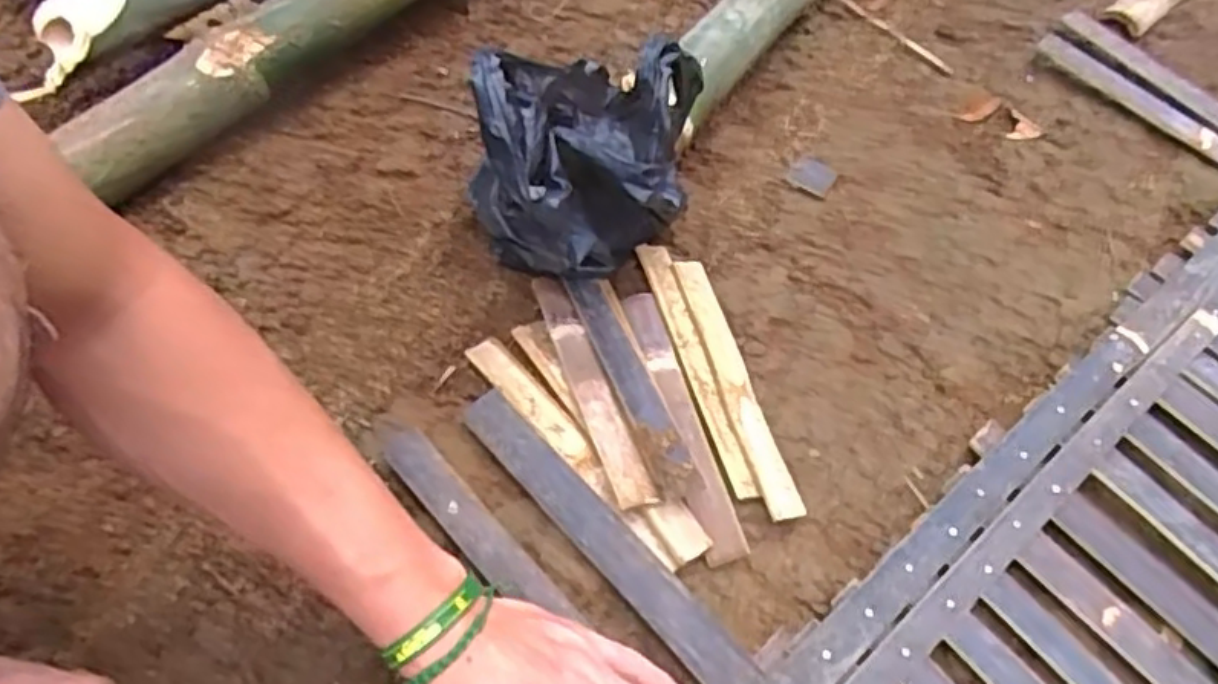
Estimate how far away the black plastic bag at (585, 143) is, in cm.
62.0
